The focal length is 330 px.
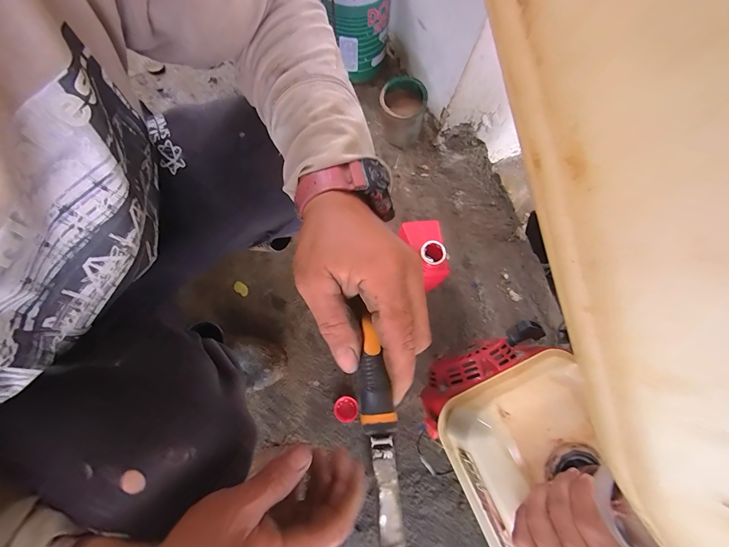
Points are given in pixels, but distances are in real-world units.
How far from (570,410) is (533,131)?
36.0 centimetres

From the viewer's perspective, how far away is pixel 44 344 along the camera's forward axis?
0.767 ft

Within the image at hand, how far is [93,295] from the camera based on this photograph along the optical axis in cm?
25.7

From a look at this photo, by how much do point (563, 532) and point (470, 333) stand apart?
413 millimetres

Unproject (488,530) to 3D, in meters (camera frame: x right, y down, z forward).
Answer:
(0.143, 0.298, 0.378)

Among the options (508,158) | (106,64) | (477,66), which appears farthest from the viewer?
(508,158)

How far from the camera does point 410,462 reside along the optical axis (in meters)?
0.63

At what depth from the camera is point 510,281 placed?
0.71 meters

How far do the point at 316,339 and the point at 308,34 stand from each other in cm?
51.6

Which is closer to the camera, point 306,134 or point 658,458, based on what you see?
point 658,458

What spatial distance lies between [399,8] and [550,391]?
78.3 cm

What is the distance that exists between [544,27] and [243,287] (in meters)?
0.68

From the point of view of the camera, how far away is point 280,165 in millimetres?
349

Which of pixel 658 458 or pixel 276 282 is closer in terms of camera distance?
pixel 658 458

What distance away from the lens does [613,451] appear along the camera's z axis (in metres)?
0.14

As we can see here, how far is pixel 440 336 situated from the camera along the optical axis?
0.68 m

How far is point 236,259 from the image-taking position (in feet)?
2.31

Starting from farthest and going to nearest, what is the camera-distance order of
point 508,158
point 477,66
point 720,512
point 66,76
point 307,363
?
point 508,158
point 307,363
point 477,66
point 66,76
point 720,512

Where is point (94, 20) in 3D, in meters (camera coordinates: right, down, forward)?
(-0.157, -0.147, 0.190)

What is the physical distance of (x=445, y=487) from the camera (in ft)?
2.01

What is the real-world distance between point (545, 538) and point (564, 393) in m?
0.14

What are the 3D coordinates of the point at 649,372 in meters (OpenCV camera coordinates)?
(0.099, 0.034, 0.114)

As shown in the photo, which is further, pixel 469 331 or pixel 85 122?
pixel 469 331
